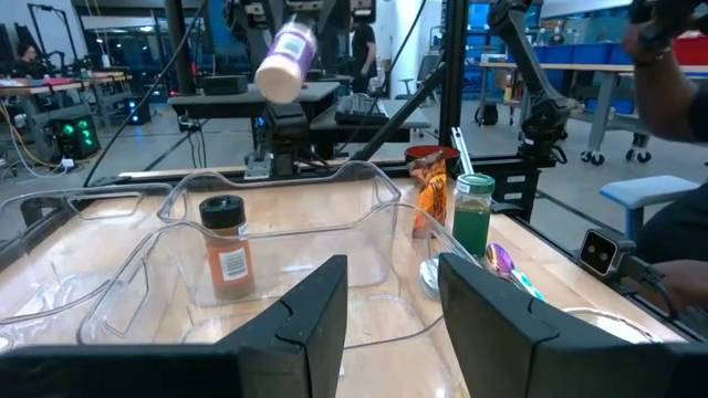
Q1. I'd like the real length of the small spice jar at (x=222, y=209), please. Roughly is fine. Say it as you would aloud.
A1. five inches

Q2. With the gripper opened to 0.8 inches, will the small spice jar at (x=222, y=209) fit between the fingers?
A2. no

